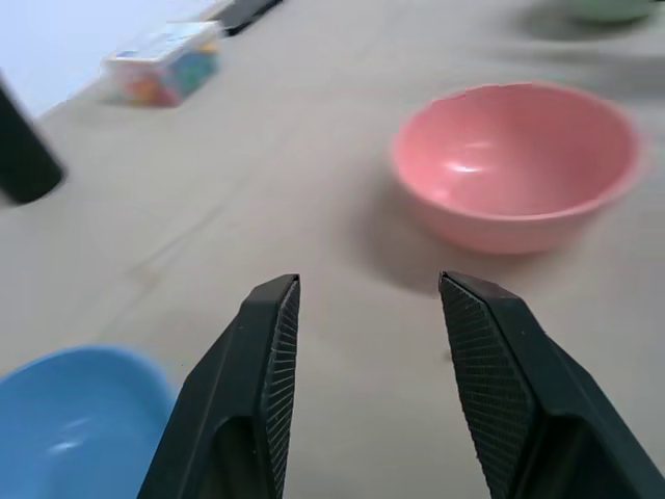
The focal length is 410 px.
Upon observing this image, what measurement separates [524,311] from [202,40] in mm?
579

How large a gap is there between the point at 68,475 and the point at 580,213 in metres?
0.285

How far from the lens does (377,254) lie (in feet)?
0.885

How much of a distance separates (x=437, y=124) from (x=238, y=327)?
0.263m

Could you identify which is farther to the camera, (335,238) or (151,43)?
(151,43)

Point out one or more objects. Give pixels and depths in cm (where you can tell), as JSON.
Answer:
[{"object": "blue bowl", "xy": [73, 426]}, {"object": "pink bowl", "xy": [514, 160], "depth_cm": 28.6}]

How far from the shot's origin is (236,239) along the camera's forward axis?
1.034ft

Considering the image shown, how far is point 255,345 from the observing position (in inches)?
2.67

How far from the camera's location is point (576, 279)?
0.731 ft

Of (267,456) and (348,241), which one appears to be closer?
(267,456)

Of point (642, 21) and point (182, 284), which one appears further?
point (642, 21)

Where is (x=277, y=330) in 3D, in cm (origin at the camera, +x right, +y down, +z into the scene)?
(-1.0, 1.4, 7.3)

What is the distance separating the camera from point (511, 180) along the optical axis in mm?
281

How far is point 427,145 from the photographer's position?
0.290 metres

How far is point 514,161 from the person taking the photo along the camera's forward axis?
286mm

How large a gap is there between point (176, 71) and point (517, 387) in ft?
1.825

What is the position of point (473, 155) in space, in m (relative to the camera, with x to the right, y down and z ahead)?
(0.102, -0.071, 0.303)

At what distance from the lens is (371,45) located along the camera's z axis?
50.8 cm
